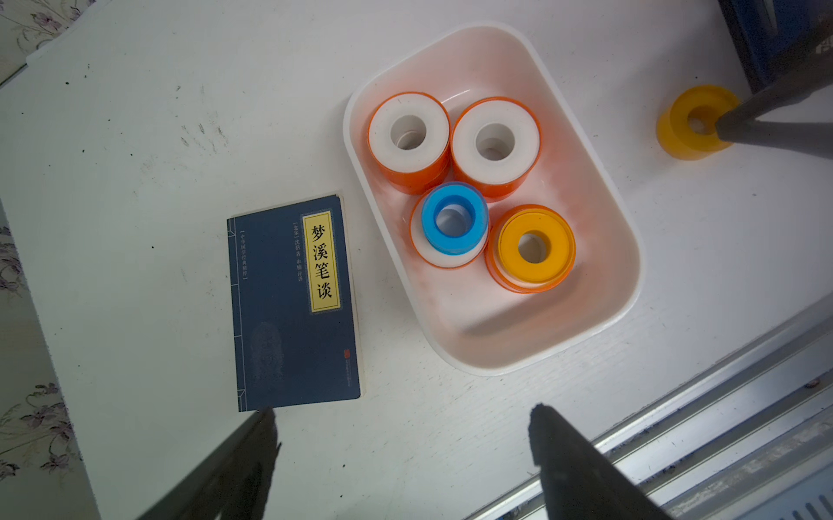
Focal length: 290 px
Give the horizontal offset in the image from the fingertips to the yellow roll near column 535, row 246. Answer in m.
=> right by 0.108m
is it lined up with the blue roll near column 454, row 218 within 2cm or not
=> no
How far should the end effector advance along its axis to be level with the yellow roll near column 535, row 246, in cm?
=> ~16.9cm
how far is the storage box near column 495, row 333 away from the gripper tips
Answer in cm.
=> ~18.4cm
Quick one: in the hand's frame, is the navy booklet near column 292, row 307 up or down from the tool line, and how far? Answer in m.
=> down by 0.083m
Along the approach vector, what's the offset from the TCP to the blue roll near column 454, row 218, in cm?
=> ~18.0cm
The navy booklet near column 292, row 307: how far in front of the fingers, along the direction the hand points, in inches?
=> ~6.8in
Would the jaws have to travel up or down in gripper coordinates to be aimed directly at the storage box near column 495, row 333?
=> down
